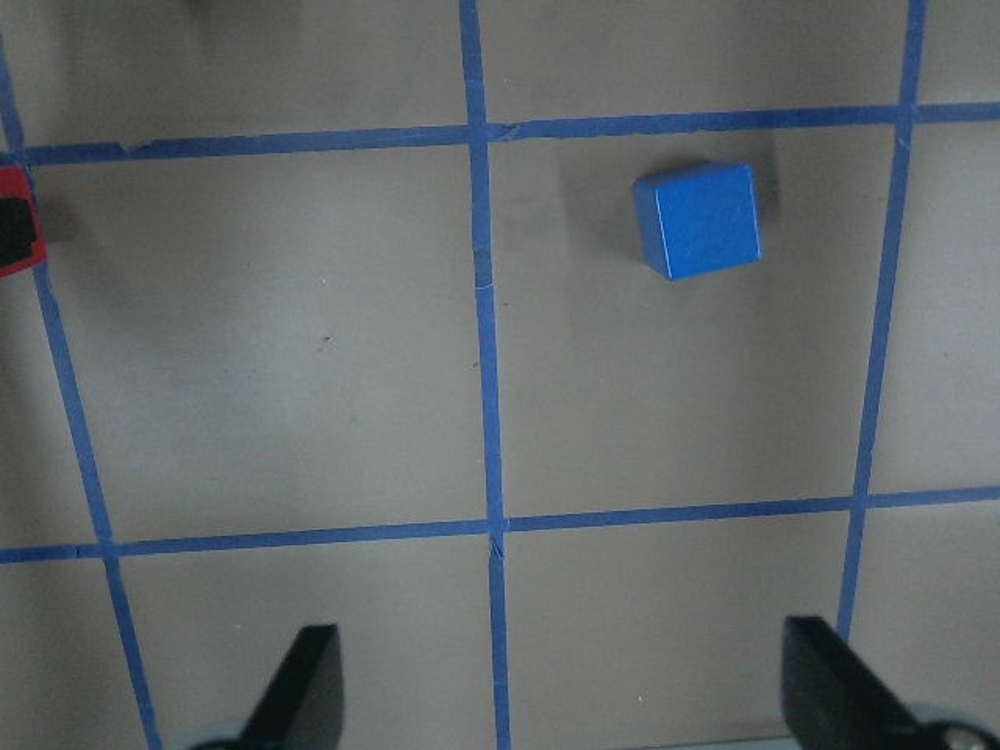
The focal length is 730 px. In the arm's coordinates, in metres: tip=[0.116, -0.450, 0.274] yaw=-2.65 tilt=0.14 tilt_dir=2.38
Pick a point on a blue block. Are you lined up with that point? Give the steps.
Blue block: at (699, 210)
Spot straight below the gripper: (503, 359)
Offset right in the picture ≈ 0.097 m
Offset up in the picture ≈ 0.085 m
Picture right, in the arm's axes = (cos(yaw), sin(yaw)) = (cos(-2.65), sin(-2.65)) = (-0.882, -0.472)
Picture up, in the arm's axes = (-sin(yaw), cos(yaw)) = (0.472, -0.882)
Move = offset right × picture right + offset up × picture up = 0.097 × (-0.882, -0.472) + 0.085 × (0.472, -0.882) = (-0.045, -0.121) m
Target = tip + move = (0.116, -0.450) + (-0.045, -0.121) = (0.071, -0.571) m
Length of the move = √((-0.045)² + (-0.121)²) = 0.129 m
Lined up (within 0.02 m)? 0.129 ≥ 0.02, so no
